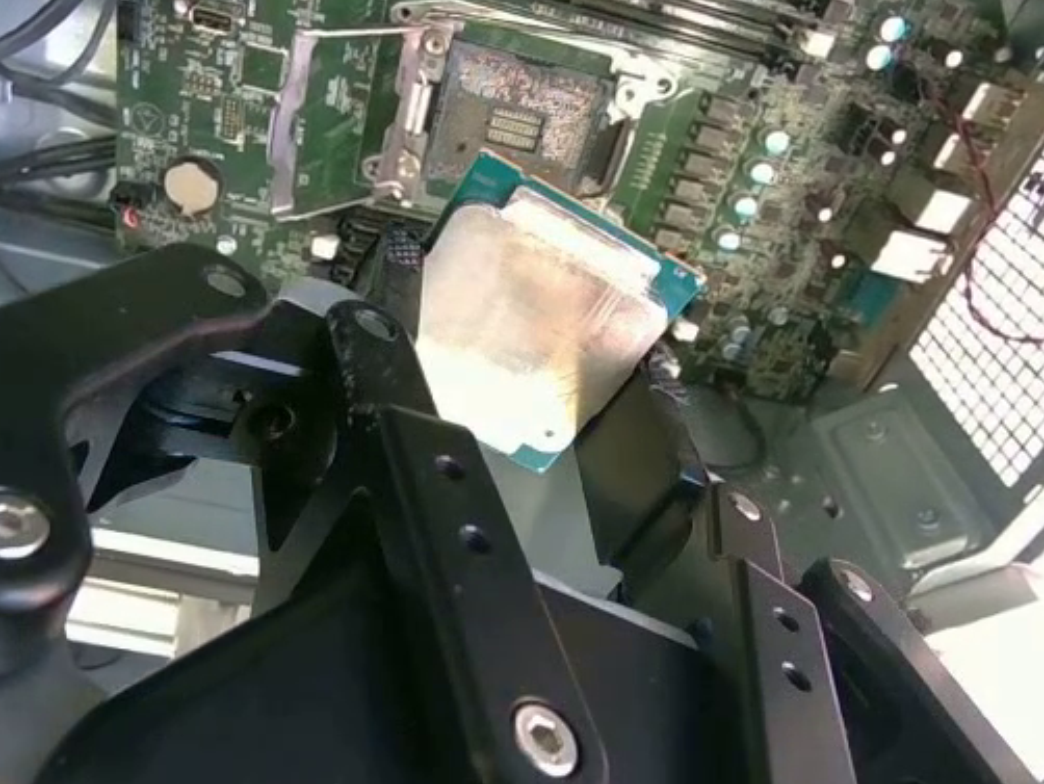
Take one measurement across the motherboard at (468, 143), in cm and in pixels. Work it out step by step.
True size ≈ 31.1 cm
Edge pixels: (119, 143), (986, 143)
Apparent size = 986 - 119 = 867 px
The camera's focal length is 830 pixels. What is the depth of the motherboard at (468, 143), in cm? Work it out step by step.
Depth = focal length × true size / apparent size = 830 × 31.1 / 867 = 29.8 cm
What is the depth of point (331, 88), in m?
0.29
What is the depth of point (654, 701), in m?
0.08
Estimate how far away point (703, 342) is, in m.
0.35
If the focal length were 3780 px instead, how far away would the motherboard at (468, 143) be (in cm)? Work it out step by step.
Depth = focal length × true size / apparent size = 3780 × 31.1 / 867 = 135.6 cm
